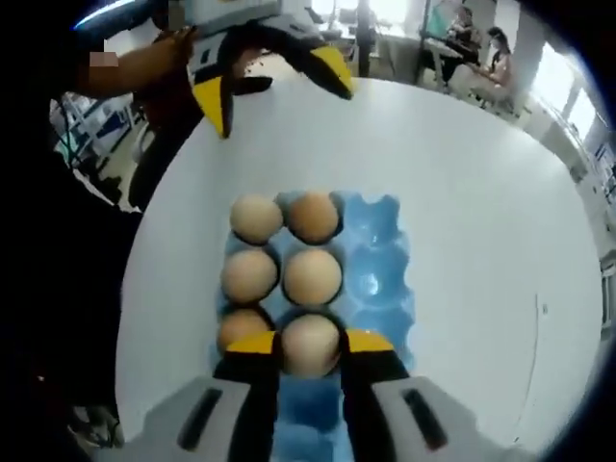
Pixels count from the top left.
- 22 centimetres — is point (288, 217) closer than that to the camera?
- yes
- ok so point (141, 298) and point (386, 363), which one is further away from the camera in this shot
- point (141, 298)
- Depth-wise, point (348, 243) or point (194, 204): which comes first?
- point (348, 243)
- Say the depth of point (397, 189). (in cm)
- 20.2 centimetres
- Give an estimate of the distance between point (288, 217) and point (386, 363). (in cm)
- 12.5 centimetres
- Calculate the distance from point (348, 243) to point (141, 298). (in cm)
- 24.5 centimetres
